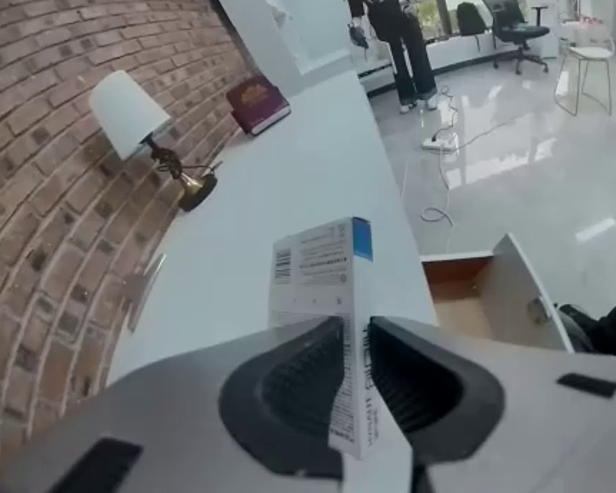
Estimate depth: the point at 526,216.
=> It's 0.689 metres away.
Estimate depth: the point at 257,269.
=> It's 0.298 metres away.
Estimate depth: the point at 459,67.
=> It's 1.643 metres away.
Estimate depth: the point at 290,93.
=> It's 1.271 metres away.
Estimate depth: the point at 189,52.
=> It's 0.702 metres away.
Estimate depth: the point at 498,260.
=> It's 0.308 metres away.
